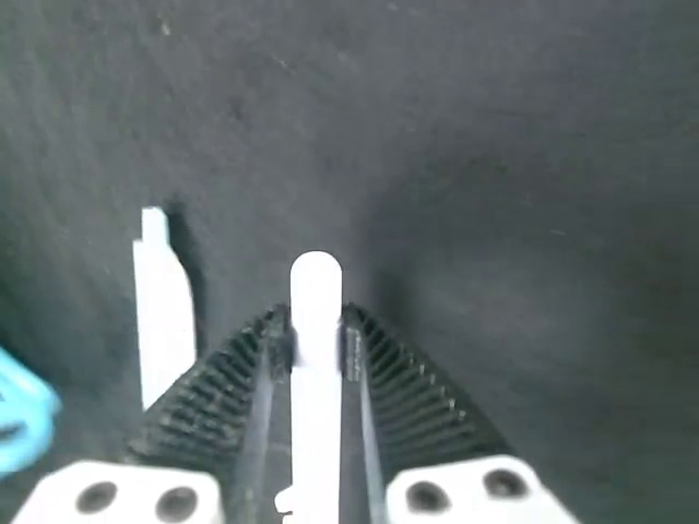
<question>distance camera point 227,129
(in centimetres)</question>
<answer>about 13.7 cm</answer>
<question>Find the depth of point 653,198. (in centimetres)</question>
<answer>about 14.3 cm</answer>
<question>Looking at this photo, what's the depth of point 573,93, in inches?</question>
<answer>about 5.3 in</answer>
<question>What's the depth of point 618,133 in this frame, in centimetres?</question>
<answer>about 13.7 cm</answer>
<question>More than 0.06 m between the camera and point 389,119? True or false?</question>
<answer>true</answer>
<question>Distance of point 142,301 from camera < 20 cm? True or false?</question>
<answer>true</answer>
